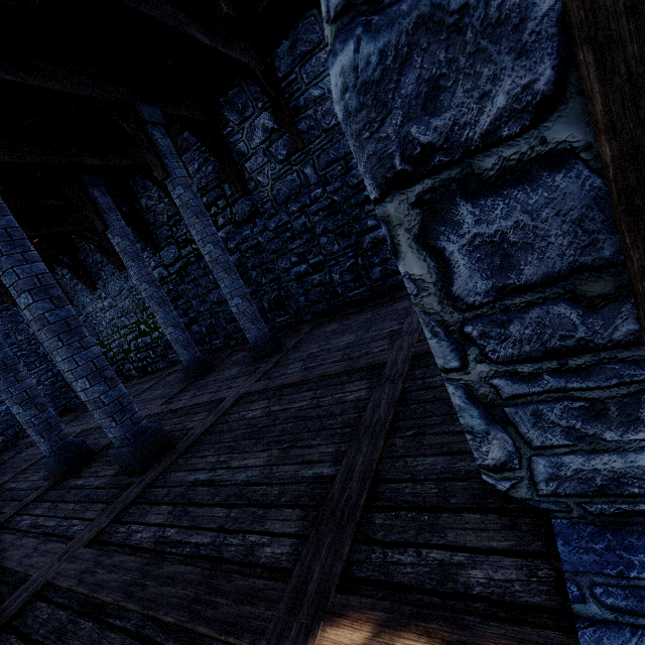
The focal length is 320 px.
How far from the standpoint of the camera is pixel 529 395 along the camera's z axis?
1.32 meters

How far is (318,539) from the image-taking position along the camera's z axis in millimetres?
2055

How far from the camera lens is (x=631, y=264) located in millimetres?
1021

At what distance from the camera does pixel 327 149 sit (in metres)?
7.40

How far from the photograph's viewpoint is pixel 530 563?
147cm

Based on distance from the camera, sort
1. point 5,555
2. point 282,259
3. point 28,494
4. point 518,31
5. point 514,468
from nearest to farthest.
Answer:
1. point 518,31
2. point 514,468
3. point 5,555
4. point 28,494
5. point 282,259

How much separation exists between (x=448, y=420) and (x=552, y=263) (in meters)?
1.81

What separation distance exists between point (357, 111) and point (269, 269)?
25.7ft

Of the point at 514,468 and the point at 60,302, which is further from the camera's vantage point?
the point at 60,302

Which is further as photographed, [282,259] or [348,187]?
[282,259]

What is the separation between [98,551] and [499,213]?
4.14 m

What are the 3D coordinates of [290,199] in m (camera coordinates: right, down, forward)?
(-0.81, -3.13, 8.18)

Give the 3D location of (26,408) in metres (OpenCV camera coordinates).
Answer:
(-4.99, 1.45, 5.45)

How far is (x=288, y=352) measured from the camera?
6.75 meters

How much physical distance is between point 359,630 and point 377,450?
1201mm

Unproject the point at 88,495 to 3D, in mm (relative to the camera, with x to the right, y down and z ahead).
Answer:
(-3204, 2364, 4410)

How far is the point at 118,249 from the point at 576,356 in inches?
355

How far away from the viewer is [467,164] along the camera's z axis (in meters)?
1.10

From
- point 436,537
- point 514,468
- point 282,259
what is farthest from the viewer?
point 282,259

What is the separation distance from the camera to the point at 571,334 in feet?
3.85

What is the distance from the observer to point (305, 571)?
6.19 ft

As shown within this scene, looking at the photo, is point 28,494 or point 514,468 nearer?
point 514,468

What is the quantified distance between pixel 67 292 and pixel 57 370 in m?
3.29
